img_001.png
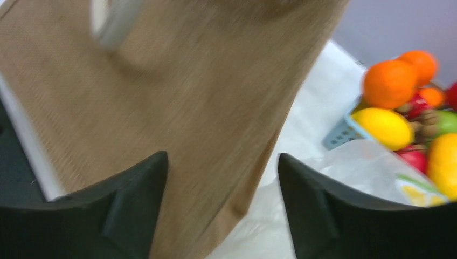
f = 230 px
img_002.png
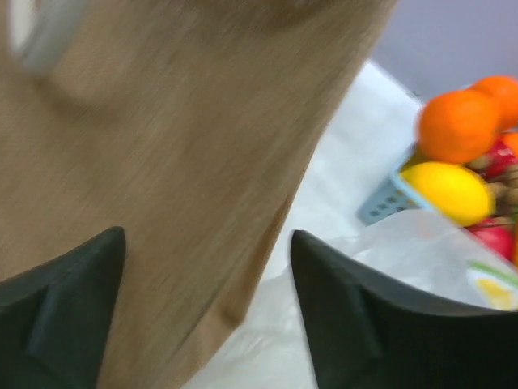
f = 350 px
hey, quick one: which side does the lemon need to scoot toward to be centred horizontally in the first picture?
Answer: left
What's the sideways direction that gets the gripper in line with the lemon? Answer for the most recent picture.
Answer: right
